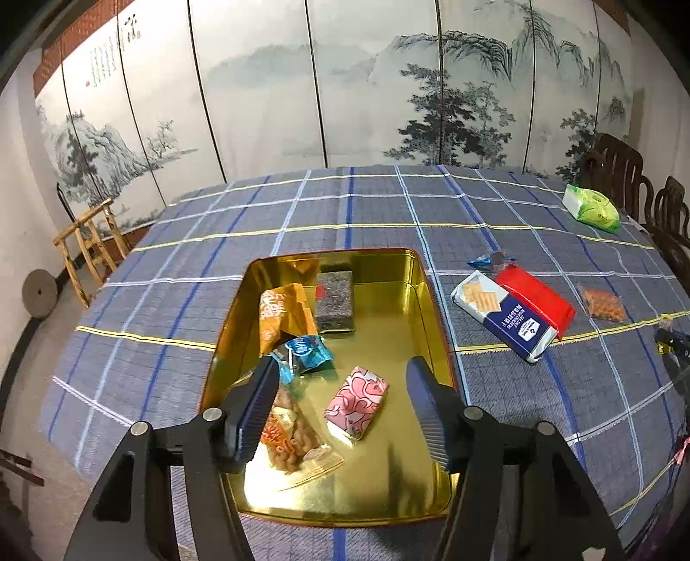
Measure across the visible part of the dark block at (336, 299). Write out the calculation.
Physical size ≈ 3.6 cm
Edges: (315, 300), (353, 299)
Size in the image = sqrt((353 - 315)^2 + (300 - 299)^2) = 38 px
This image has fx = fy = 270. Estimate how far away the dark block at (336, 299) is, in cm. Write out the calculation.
Depth = focal length * physical size / size in the image = 270 * 3.6 / 38 = 25.6 cm
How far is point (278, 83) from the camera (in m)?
0.795
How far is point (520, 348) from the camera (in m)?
0.205
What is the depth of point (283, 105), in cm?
86.7
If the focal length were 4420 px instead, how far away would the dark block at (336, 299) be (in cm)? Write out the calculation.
Depth = focal length * physical size / size in the image = 4420 * 3.6 / 38 = 418.7 cm
